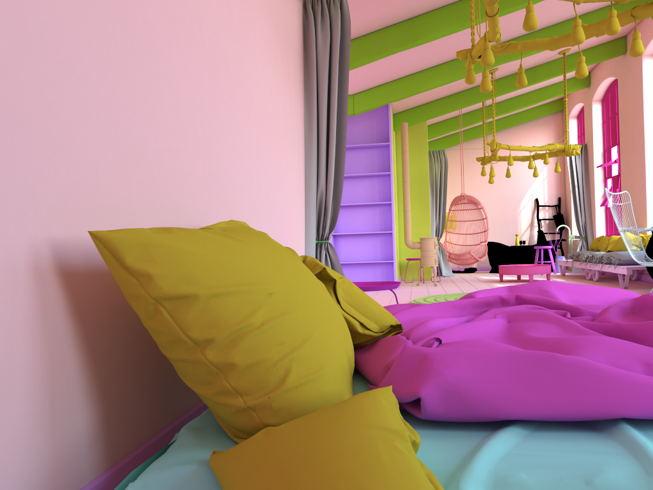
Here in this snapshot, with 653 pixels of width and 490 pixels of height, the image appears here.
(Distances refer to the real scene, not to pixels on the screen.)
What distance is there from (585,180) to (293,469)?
1230 cm

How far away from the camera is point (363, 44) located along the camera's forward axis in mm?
6225

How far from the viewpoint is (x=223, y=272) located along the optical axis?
1.41m

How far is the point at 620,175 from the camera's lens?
10670mm

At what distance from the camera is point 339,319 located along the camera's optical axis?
172 centimetres

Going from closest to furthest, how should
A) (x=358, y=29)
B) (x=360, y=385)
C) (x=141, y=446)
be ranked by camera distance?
(x=141, y=446)
(x=360, y=385)
(x=358, y=29)

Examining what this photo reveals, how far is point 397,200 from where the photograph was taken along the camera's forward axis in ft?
36.6

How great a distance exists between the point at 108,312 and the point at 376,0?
15.8 feet

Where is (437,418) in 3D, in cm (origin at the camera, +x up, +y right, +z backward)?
(-42, 28, -144)

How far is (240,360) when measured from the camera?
1347 millimetres

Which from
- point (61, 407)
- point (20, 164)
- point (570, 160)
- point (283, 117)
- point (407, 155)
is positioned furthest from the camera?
point (570, 160)

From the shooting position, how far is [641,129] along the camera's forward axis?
908cm

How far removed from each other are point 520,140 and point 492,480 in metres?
13.8

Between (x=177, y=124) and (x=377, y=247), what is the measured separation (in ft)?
24.1

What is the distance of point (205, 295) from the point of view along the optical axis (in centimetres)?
135

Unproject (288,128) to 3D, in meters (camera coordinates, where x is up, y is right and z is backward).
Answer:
(0.86, -0.27, -3.97)

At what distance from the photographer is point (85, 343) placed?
1472 mm

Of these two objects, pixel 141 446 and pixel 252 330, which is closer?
pixel 252 330

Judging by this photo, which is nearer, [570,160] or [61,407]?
[61,407]

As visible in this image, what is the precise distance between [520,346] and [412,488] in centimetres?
97

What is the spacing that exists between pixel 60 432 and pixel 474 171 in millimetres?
13666

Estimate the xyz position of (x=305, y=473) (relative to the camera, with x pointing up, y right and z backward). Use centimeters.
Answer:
(-40, -4, -103)

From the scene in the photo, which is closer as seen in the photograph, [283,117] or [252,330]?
[252,330]
